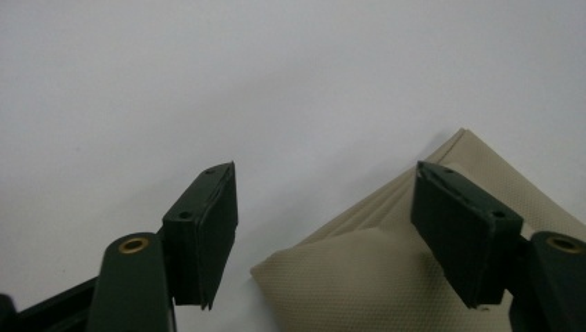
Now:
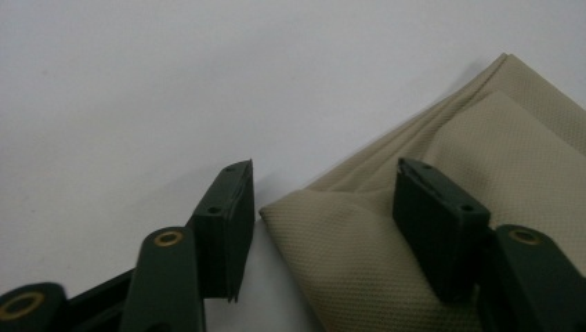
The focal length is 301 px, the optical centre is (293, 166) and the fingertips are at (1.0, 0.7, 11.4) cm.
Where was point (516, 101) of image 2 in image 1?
[470, 172]
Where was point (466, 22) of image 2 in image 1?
[432, 98]
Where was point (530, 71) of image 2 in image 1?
[482, 146]
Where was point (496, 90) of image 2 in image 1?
[454, 161]
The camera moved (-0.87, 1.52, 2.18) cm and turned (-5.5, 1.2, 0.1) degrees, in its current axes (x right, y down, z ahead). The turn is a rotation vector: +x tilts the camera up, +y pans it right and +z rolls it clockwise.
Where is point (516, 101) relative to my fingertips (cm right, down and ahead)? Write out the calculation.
Same point in image 1: (470, 172)
Lens distortion: small
With the camera's turn undone = (470, 172) rotated by (5.5, -1.2, -0.1) degrees = (462, 143)
Parallax in x = 462 − 516 = -54 px
Pixels from centre = 462 − 293 = 169 px
Depth = (focal length × move right − pixels from centre × move ahead) / parallax = (301 × (-0.87) − 169 × 2.18) / (-54) = (-261.87 − 368.42) / (-54) = -630.29 / (-54) = 11.7 cm
Right of the camera = (x − centre x) × depth / focal length = (516 − 293) × 11.7 / 301 = 8.7 cm
Down from the camera = (y − centre y) × depth / focal length = (101 − 166) × 11.7 / 301 = -2.5 cm
Offset = (right, down, depth) − fingertips = (8.7, -2.5, 11.7) − (1.0, 0.7, 11.4) = (7.7, -3.2, 0.3) cm
Between the fingers? no
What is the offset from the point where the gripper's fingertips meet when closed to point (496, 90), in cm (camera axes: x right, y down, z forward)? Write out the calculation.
Same point in image 1: (454, 161)
Lens distortion: small
With the camera's turn undone = (454, 161) rotated by (5.5, -1.2, -0.1) degrees = (447, 132)
Parallax in x = 447 − 496 = -49 px
Pixels from centre = 447 − 293 = 154 px
Depth = (focal length × move right − pixels from centre × move ahead) / parallax = (301 × (-0.87) − 154 × 2.18) / (-49) = (-261.87 − 335.72) / (-49) = -597.59 / (-49) = 12.2 cm
Right of the camera = (x − centre x) × depth / focal length = (496 − 293) × 12.2 / 301 = 8.2 cm
Down from the camera = (y − centre y) × depth / focal length = (90 − 166) × 12.2 / 301 = -3.1 cm
Offset = (right, down, depth) − fingertips = (8.2, -3.1, 12.2) − (1.0, 0.7, 11.4) = (7.2, -3.8, 0.8) cm
Between the fingers? no
